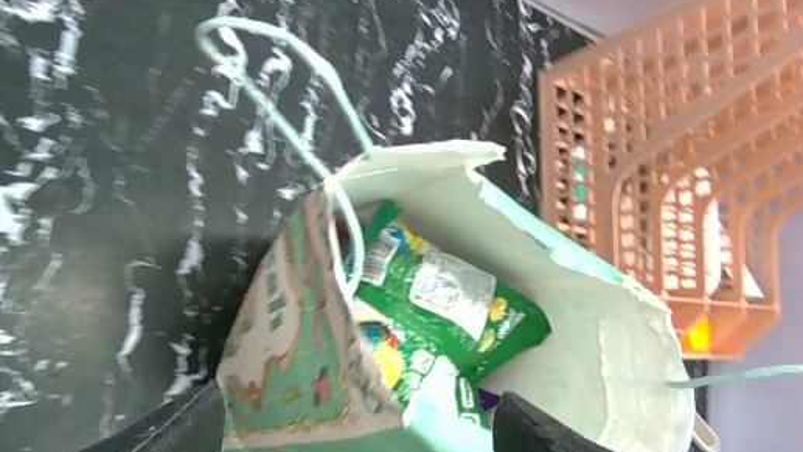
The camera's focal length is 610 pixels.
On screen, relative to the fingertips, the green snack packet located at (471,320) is higher.
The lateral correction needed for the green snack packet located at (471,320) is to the right.
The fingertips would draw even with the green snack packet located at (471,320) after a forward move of 0.17 meters.
